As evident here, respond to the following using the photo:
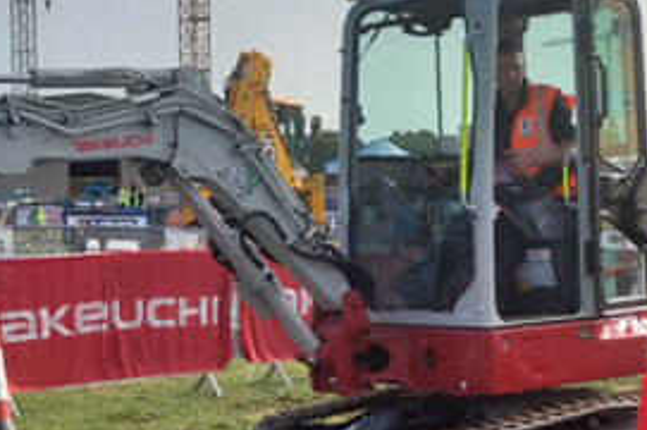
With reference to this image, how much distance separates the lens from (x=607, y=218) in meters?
7.55

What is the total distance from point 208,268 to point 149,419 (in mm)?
2213

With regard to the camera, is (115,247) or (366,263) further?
(115,247)

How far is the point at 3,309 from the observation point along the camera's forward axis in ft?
36.6

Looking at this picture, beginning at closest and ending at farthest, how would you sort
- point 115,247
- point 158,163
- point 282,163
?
1. point 158,163
2. point 282,163
3. point 115,247

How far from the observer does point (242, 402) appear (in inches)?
446

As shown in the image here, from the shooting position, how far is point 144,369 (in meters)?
12.0

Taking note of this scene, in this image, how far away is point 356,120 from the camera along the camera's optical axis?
7.85m

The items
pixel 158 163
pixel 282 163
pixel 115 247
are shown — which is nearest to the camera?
pixel 158 163

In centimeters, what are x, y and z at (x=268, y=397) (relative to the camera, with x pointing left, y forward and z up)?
(51, 1159, -170)

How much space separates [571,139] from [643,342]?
144cm

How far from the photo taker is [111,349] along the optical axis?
1183 cm

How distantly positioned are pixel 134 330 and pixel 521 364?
573cm

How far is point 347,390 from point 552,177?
5.75ft

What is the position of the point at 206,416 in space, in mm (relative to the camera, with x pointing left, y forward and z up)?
(996, 10590, -1719)

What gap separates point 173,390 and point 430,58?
221 inches

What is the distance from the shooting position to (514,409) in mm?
7417

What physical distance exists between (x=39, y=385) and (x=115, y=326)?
0.95m

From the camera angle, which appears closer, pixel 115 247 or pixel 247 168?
pixel 247 168

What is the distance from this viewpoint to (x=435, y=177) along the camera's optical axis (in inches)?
292

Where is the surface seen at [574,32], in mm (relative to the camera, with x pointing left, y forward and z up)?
(-1475, 7363, 1071)

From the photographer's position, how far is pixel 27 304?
11.3m
